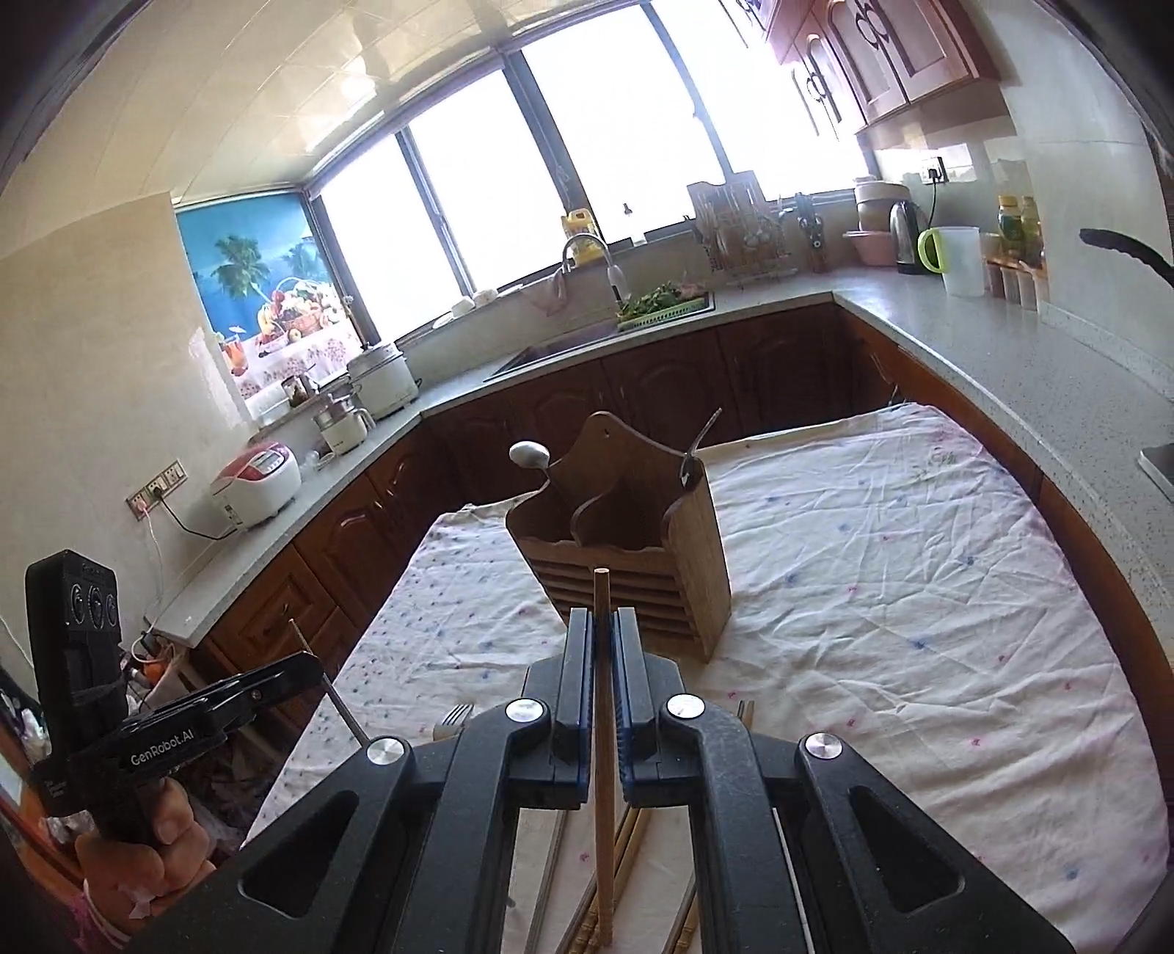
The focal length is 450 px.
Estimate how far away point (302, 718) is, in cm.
88.8
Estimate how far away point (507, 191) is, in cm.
169.1
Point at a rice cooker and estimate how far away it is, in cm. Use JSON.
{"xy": [263, 478], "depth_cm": 107.7}
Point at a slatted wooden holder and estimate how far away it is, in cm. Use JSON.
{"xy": [613, 505], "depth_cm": 33.5}
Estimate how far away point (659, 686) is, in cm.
8.7
